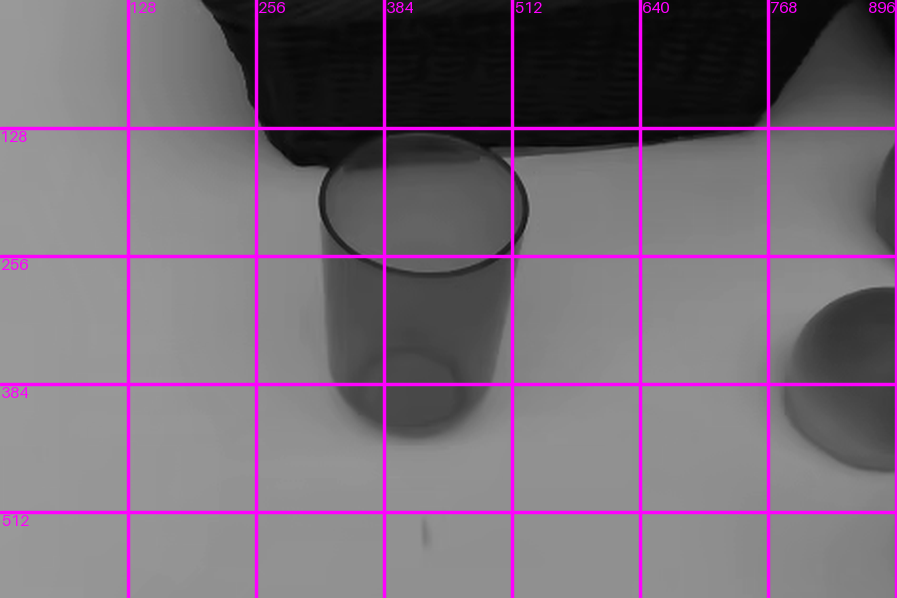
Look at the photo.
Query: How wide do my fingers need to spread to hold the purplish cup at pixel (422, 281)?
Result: 6.2 cm
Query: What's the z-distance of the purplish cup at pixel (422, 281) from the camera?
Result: 35.2 cm
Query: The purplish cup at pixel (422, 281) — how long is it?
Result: 10.8 cm
